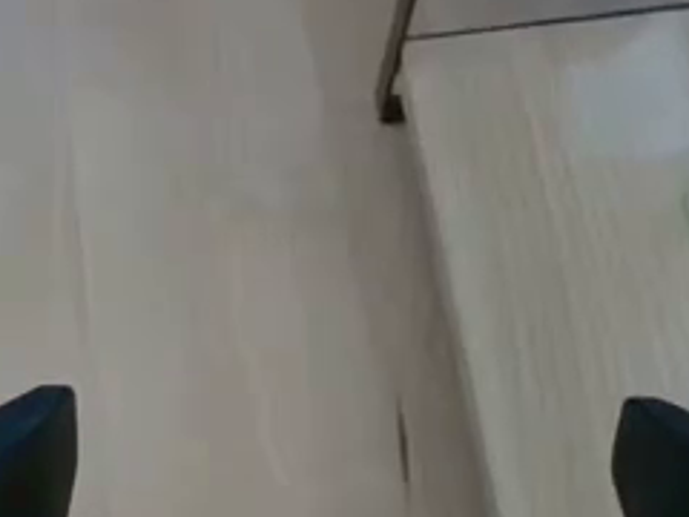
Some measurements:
depth reading for the spot at (673, 259) ... 0.296 metres
the spot at (495, 403)–the spot at (142, 383) distance ... 0.118 metres
real distance the spot at (667, 136) to the spot at (104, 213) ... 0.193 metres
the spot at (320, 96) depth value ... 0.354 metres
dist the spot at (320, 96) to the spot at (673, 259) ... 0.140 metres
the spot at (142, 383) camera distance ... 0.311 metres
the spot at (566, 248) depth value ... 0.294 metres
